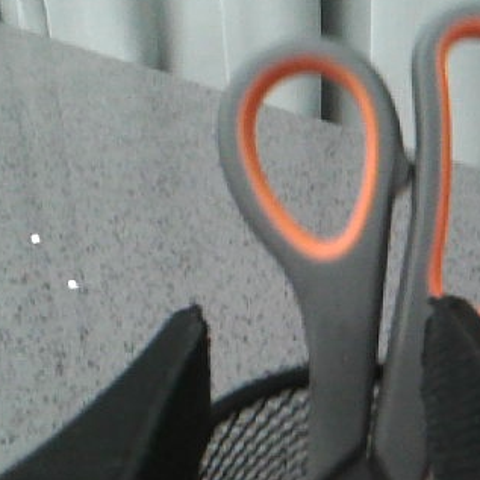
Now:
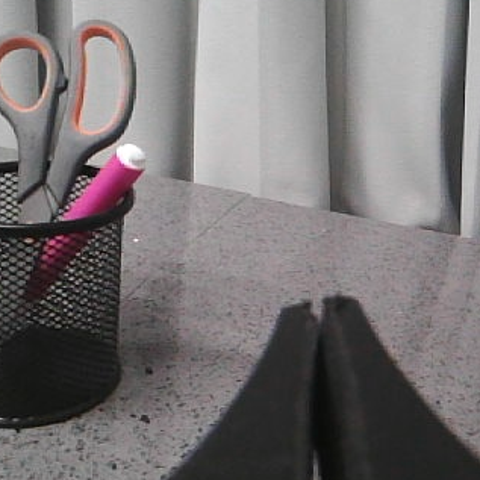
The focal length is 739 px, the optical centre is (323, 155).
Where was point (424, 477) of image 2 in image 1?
on the gripper
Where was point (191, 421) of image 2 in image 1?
out of view
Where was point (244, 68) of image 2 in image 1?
out of view
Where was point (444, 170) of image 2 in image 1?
out of view
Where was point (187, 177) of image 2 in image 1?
out of view
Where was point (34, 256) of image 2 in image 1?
out of view
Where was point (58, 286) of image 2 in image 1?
out of view
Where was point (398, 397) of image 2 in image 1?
on the gripper
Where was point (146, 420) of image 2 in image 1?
out of view
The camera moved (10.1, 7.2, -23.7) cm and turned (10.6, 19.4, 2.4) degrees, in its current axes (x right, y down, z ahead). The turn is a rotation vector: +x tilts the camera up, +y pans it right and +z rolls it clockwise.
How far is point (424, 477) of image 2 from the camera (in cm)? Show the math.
Match in image 1: it moves with the camera, so can't triangulate
Depth ~ 6.8 cm
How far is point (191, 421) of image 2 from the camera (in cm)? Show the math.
Match in image 1: out of view, so can't triangulate
Depth ~ 34.7 cm
